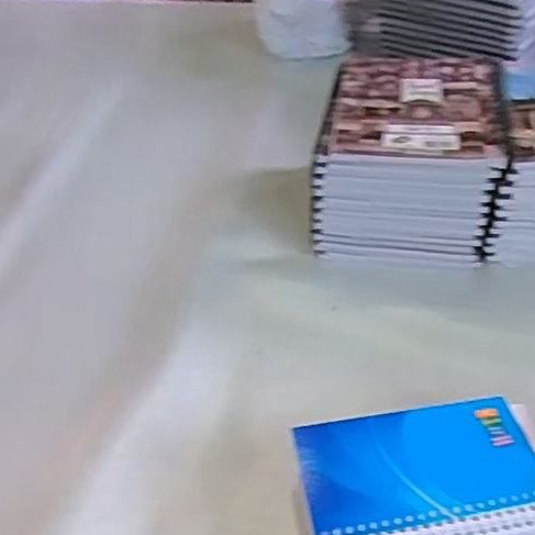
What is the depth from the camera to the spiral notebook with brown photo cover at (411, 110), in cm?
67.2
